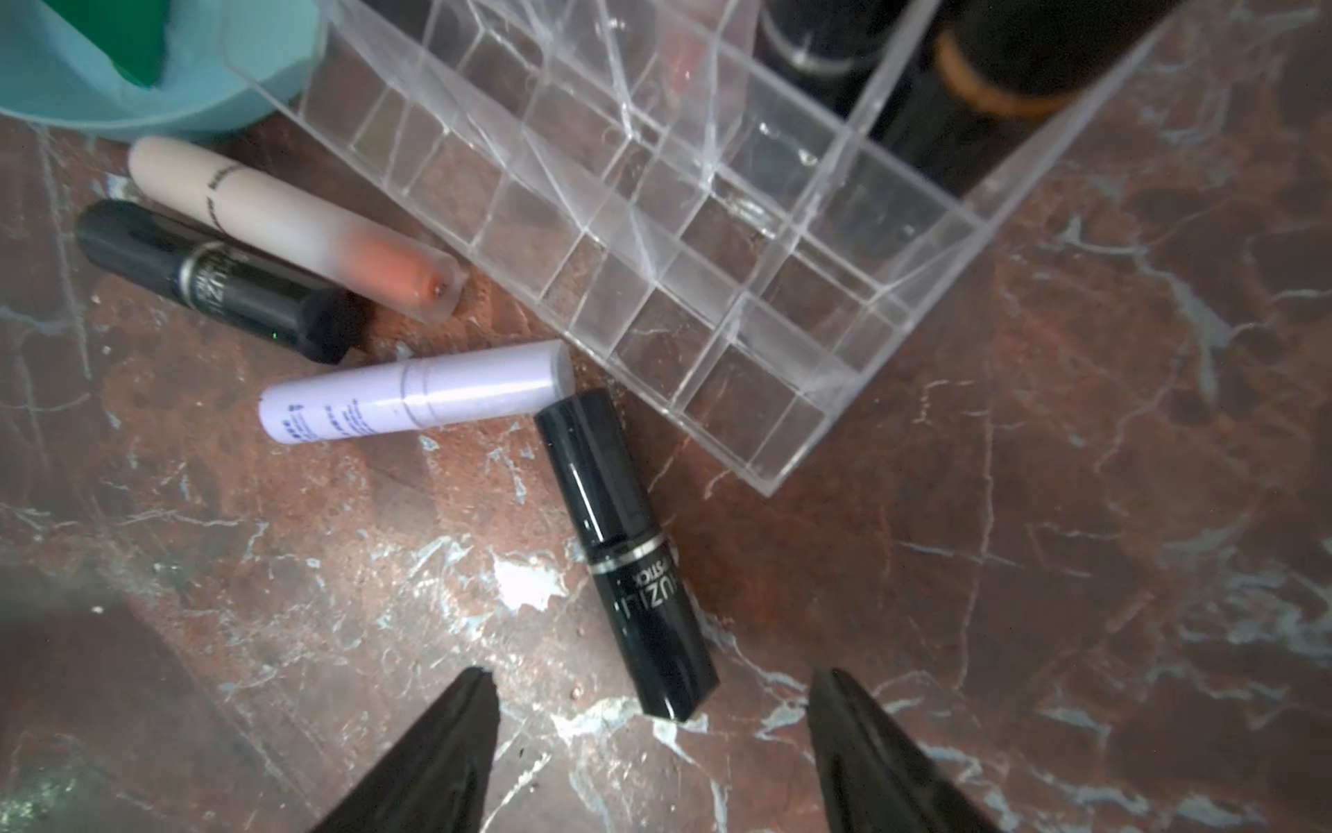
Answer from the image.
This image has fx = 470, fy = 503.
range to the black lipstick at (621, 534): 10.9 cm.
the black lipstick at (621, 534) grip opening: 2.0 cm.
